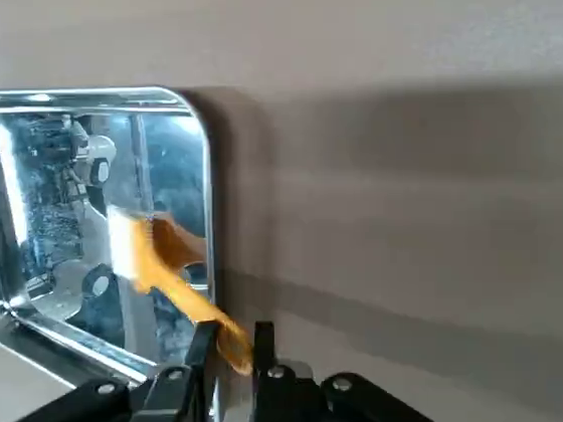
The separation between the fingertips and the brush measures 7.4cm.
